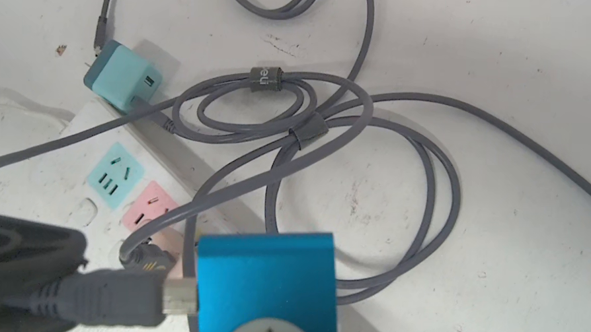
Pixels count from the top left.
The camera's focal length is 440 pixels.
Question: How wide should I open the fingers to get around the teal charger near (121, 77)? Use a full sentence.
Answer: To grasp the teal charger near (121, 77), the gripper must open about 5.0 centimeters.

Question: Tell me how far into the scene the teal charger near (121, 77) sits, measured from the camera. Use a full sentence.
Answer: Relative to the camera, the teal charger near (121, 77) sits at a depth of 33.6 centimeters.

